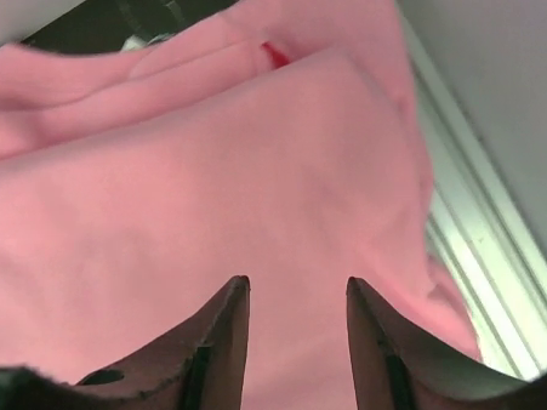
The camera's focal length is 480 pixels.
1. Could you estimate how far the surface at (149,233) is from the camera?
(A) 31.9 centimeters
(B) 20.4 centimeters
B
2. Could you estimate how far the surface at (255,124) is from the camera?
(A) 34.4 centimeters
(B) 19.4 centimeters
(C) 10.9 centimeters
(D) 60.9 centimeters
B
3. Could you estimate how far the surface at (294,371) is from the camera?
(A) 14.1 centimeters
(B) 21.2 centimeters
B
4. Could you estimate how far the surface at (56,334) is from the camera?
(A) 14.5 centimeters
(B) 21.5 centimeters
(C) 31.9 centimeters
B
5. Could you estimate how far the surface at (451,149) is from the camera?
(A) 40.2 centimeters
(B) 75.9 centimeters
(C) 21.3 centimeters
C
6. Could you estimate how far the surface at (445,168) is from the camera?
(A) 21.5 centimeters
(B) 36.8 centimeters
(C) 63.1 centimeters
A
